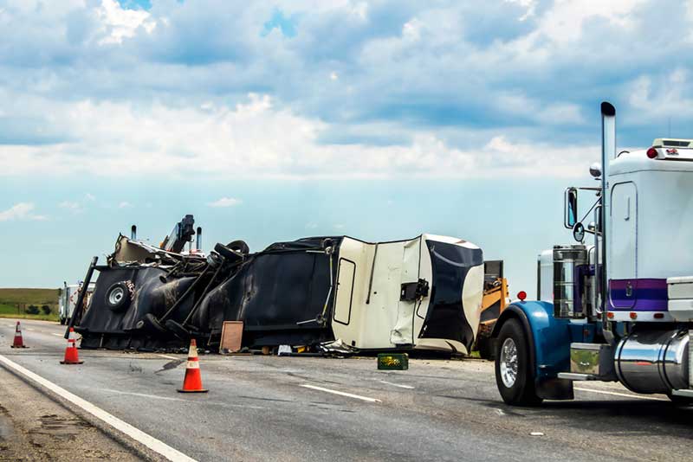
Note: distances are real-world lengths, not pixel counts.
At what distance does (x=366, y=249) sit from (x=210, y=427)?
14.9 metres

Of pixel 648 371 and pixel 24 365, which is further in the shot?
pixel 24 365

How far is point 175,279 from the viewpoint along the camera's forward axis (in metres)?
27.0

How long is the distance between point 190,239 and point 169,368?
14.1 metres

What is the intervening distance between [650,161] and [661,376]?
2265mm

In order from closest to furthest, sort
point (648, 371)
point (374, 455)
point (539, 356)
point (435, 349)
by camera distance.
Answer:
point (374, 455), point (648, 371), point (539, 356), point (435, 349)

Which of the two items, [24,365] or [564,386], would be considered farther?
[24,365]

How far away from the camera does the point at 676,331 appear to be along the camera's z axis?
1012 centimetres

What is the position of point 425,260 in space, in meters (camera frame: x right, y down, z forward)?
(1.84, 0.69, 23.48)

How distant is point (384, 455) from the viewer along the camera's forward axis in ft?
27.7

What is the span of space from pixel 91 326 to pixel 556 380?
17.9m

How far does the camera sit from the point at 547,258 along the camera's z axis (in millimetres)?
12672

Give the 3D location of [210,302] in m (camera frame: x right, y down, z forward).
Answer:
(-3.45, 1.82, 25.70)

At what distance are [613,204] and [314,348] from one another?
45.6ft

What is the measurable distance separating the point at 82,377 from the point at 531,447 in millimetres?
9857

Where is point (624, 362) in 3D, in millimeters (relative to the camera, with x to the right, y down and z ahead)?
(2896, 1365, 10508)

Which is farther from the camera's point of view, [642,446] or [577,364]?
[577,364]

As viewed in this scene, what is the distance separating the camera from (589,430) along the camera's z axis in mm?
10125

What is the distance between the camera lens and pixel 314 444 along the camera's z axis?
9.12m

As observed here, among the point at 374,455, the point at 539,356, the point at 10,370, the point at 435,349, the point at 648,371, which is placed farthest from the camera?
the point at 435,349

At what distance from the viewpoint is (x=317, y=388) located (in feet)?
49.6

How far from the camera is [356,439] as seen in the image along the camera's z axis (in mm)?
9453

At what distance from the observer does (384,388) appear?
1534 cm
